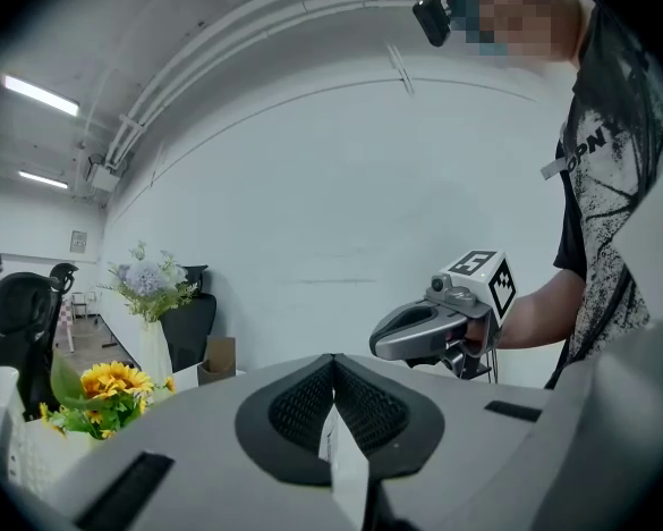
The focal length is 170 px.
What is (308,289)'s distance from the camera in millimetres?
694

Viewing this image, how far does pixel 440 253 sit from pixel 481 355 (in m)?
0.505

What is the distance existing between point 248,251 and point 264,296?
238 mm

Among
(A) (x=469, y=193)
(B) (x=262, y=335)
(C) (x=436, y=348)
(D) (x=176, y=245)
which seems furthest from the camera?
(D) (x=176, y=245)

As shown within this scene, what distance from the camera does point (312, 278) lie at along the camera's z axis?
0.694m

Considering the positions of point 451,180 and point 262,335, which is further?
point 262,335

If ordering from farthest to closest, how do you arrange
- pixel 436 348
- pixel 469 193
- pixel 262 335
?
pixel 262 335 > pixel 469 193 > pixel 436 348

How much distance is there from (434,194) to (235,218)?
3.117 ft

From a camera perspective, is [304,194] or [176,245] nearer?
[304,194]

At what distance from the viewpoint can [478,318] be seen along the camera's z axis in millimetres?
145

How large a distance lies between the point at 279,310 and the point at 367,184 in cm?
65.6

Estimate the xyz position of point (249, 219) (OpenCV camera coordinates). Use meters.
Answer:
(-0.410, -0.233, 0.802)

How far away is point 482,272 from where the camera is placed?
0.155 m

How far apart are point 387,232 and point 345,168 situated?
336mm

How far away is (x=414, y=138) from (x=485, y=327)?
2.648 ft

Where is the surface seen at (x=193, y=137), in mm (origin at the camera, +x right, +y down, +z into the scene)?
(-1250, -1168, 1089)

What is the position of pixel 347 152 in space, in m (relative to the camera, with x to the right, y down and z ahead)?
(0.071, -0.507, 0.689)

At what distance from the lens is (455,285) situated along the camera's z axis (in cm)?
19.5

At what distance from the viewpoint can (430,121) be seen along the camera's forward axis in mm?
596

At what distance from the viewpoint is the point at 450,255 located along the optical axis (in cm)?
56.3

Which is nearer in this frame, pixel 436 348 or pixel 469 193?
pixel 436 348

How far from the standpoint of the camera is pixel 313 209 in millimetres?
713

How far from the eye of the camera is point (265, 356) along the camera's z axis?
2.393 ft
